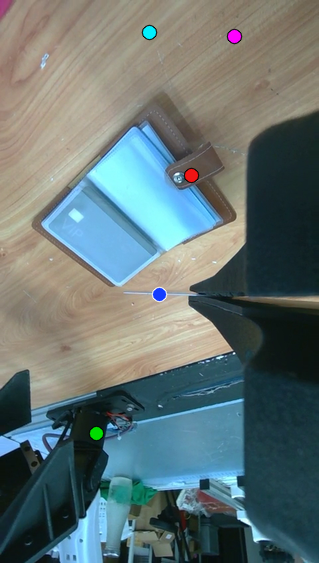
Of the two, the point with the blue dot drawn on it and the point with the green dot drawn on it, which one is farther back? The point with the green dot drawn on it
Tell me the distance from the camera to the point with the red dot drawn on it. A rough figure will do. Around 0.20 m
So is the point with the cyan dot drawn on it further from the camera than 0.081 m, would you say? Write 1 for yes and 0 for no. 1
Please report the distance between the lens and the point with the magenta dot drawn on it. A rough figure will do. Around 0.17 m
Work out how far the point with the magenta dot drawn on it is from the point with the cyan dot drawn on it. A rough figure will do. Around 0.05 m
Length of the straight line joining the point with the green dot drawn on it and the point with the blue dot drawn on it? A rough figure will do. Around 0.32 m
